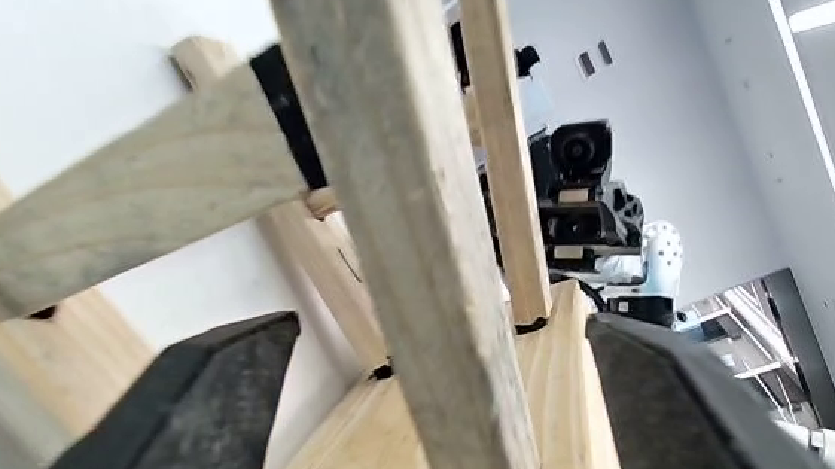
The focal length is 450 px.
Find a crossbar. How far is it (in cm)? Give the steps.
Pixel: (122, 204)
Opposite edges: (99, 150), (153, 258)
Apparent size = sqrt((153 - 99)^2 + (258 - 150)^2) = 121 px
Actual size ≈ 2.6 cm
Depth = focal length * actual size / apparent size = 450 * 2.6 / 121 = 9.7 cm
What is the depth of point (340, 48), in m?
0.06
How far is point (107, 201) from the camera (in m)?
0.10
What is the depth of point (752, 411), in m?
0.06
